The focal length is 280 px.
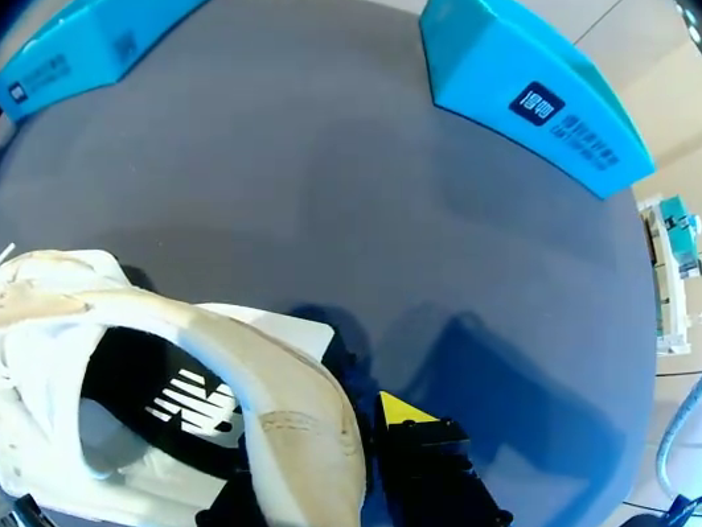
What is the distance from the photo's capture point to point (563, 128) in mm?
243

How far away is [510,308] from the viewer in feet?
0.740

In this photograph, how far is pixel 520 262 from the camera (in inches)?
9.54

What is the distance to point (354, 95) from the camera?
25.4 centimetres

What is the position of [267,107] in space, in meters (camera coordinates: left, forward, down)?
(0.079, 0.228, -0.151)

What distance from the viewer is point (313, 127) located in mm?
231

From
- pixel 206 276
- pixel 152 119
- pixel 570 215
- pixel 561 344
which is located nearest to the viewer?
pixel 206 276

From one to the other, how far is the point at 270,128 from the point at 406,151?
0.126 meters

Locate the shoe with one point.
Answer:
(113, 362)

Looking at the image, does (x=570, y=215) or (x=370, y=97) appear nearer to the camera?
(x=370, y=97)

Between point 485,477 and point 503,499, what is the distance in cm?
5.1

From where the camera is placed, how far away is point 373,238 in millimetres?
212

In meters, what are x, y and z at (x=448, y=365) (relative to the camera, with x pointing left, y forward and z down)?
(-0.077, 0.198, 0.079)

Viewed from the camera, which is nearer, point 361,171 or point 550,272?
point 361,171

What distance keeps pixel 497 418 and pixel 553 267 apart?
0.582ft

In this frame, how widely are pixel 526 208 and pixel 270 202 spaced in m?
0.268

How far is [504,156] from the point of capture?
28.2 centimetres

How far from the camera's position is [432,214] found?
23.1 cm
